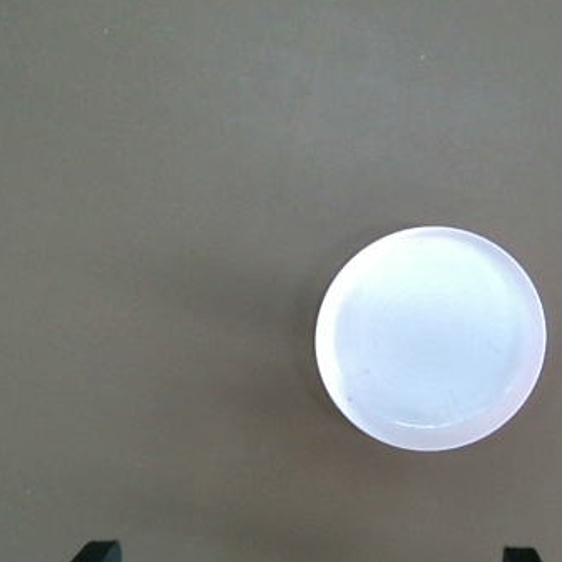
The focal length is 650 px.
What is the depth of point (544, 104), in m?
0.500
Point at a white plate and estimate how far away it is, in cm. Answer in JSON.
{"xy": [432, 321], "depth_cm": 53.2}
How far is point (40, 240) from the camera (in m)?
0.511
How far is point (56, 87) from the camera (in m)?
0.490
